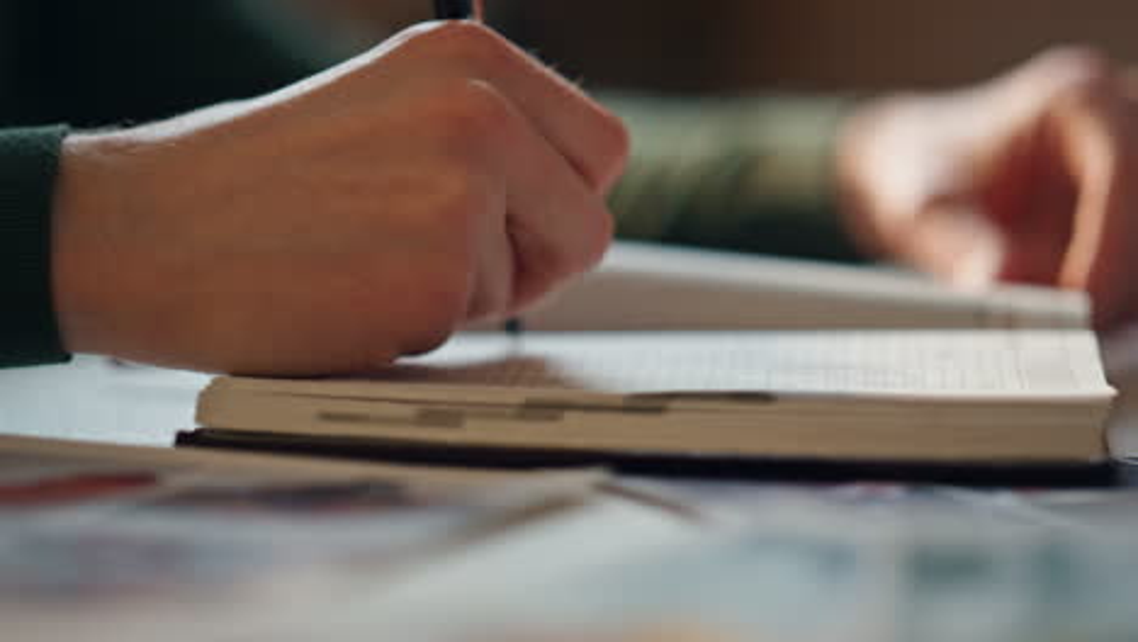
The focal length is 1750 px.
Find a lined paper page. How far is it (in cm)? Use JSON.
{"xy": [779, 361], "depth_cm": 42.3}
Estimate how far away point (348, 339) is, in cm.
40.7
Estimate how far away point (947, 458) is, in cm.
35.4
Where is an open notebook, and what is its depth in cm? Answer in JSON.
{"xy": [694, 402], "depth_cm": 37.0}
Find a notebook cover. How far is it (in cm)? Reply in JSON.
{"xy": [660, 458], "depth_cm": 36.0}
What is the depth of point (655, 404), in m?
0.37
